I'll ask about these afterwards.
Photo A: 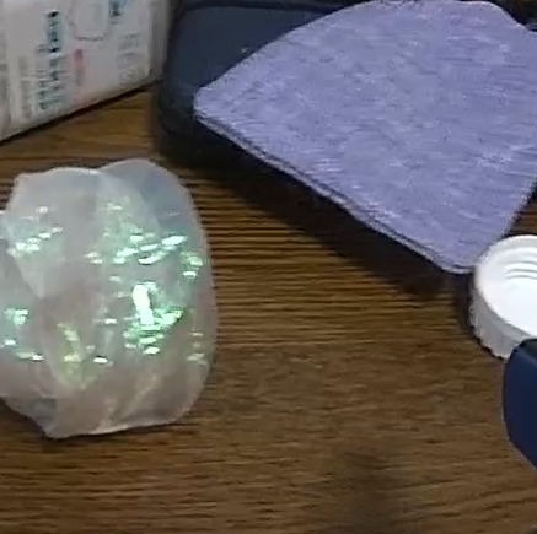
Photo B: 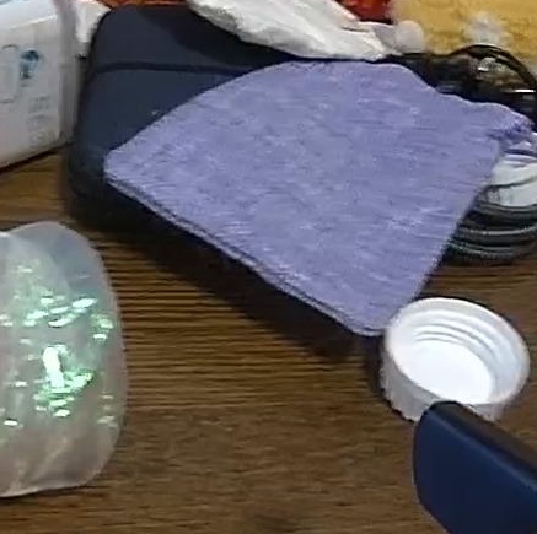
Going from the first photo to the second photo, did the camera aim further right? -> Yes
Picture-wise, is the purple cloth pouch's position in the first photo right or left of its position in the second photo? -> Right
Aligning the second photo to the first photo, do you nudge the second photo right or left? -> Right
